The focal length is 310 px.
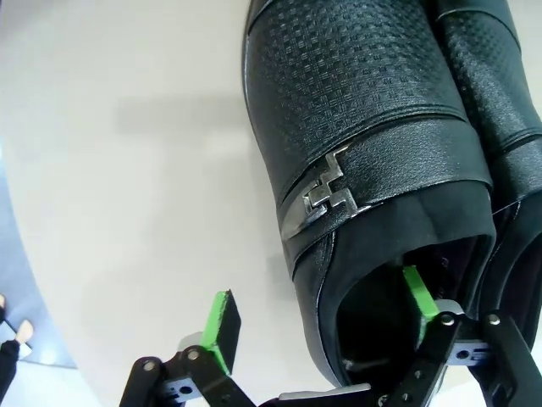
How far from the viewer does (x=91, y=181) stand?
0.153m

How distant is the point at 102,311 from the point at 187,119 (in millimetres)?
140

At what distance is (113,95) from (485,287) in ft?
0.704

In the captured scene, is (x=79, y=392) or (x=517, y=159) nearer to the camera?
(x=517, y=159)

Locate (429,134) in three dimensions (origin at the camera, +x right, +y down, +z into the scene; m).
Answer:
(0.049, -0.023, 0.086)

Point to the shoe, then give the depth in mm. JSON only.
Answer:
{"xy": [356, 102], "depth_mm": 96}

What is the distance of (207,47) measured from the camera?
0.466 feet

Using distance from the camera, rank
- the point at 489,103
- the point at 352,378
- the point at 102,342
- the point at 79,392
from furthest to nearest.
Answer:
the point at 79,392 → the point at 102,342 → the point at 352,378 → the point at 489,103

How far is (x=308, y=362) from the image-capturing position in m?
0.220

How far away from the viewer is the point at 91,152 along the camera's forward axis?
14.9 centimetres

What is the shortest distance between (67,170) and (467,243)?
20.6cm

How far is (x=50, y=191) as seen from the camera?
150mm

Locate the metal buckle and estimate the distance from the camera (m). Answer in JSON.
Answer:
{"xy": [326, 197], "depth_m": 0.100}

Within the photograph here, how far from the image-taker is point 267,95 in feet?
0.408

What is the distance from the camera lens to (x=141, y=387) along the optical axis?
8.0 centimetres

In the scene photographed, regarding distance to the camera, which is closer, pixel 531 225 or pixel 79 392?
pixel 531 225

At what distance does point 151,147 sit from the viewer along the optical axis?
154 millimetres

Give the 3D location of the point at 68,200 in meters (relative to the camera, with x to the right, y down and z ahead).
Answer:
(-0.122, -0.005, 0.154)

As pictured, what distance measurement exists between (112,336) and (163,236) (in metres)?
0.093
